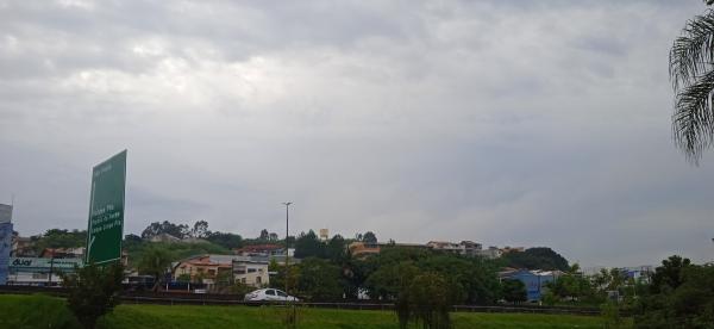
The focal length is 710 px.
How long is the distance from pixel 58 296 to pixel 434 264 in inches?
1618

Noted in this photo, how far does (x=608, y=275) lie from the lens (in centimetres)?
6359

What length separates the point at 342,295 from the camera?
7219 cm

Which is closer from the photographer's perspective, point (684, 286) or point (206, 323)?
point (684, 286)

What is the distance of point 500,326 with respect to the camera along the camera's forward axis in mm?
41875

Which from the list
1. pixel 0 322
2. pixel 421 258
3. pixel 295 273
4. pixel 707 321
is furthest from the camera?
pixel 421 258

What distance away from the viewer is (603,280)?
64875 millimetres

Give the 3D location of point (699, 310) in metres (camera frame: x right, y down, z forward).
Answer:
(7.95, 3.39, 16.50)

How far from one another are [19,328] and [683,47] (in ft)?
87.5

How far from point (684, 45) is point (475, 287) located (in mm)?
60488

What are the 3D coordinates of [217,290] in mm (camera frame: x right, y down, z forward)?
(-15478, 13897, 78562)

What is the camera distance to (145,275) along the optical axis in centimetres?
7581

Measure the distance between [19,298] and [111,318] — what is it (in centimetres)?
381

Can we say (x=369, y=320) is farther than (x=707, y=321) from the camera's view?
Yes

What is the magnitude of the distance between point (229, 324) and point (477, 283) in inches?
1497

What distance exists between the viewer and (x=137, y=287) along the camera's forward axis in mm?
53531

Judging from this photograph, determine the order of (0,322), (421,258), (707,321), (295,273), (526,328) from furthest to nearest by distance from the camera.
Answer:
(421,258)
(295,273)
(526,328)
(0,322)
(707,321)

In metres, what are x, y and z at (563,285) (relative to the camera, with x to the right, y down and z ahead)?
(21.40, 12.52, 73.56)

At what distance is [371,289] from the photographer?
72.8 meters

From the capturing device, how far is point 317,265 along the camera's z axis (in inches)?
2712

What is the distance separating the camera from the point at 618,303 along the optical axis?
33.4m

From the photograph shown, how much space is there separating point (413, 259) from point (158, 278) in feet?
81.9
